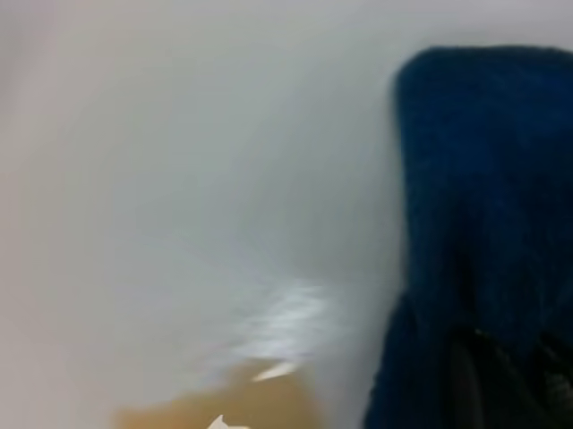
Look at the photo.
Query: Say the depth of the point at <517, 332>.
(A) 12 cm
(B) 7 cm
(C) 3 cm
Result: A
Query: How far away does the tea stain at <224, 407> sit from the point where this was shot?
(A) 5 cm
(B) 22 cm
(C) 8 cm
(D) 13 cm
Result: D
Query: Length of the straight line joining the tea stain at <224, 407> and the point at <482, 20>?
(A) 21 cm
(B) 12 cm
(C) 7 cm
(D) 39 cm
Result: B
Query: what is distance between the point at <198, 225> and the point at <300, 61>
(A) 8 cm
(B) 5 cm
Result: B
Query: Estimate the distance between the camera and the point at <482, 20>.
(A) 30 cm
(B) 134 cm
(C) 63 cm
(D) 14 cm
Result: D
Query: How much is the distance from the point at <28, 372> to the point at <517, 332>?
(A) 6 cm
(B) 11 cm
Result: B
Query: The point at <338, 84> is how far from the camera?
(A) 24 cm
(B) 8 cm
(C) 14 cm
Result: C
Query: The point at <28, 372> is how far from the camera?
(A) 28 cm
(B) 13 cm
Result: B
